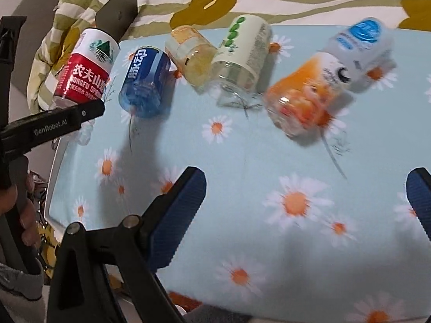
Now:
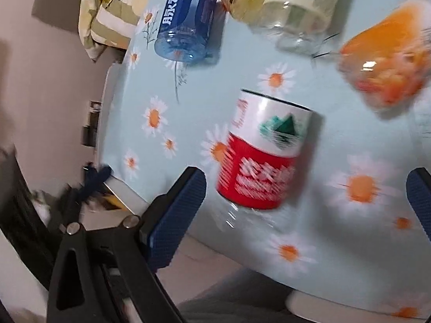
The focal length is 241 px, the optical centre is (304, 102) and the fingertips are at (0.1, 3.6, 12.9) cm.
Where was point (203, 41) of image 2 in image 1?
[159, 97]
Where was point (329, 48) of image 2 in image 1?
[257, 101]
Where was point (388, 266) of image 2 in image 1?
[337, 272]
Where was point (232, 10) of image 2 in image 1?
[186, 72]
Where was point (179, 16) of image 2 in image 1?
[142, 73]
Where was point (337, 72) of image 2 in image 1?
[265, 117]
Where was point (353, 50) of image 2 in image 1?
[275, 91]
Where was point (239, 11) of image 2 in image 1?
[190, 73]
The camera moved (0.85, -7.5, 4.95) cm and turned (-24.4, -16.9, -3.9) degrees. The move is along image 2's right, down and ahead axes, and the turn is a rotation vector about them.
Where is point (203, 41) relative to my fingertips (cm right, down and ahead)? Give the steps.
In image 1: (159, 97)
Lens distortion: too large to triangulate
Depth by eye ≈ 24.6 cm
Right of the camera ≈ -11.3 cm
Down from the camera ≈ -6.9 cm
From the fingertips = (right, down, depth) - fingertips = (-11.3, -6.9, 24.6) - (0.1, 3.6, 12.9) = (-11.4, -10.5, 11.7) cm
Between the fingers? no
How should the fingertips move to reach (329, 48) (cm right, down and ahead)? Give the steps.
In image 1: (257, 101)
Lens distortion: small
Without the rotation = (257, 101) rotated by (24.4, 16.9, 3.9) degrees = (333, -10)
Shift in y = -10 - 48 = -58 px
Pixels from centre = -10 - 102 = -112 px
Depth = (focal length × move down - pixels from centre × move ahead) / shift = (241 × (-7.5) - (-112) × 4.95) / (-58) = (-1807.5 - (-554.4)) / (-58) = -1253.1 / (-58) = 21.6 cm
Right of the camera = (x - centre x) × depth / focal length = (329 - 304) × 21.6 / 241 = 2.2 cm
Down from the camera = (y - centre y) × depth / focal length = (48 - 102) × 21.6 / 241 = -4.8 cm
From the fingertips = (right, down, depth) - fingertips = (2.2, -4.8, 21.6) - (0.1, 3.6, 12.9) = (2.1, -8.4, 8.7) cm
Between the fingers? no
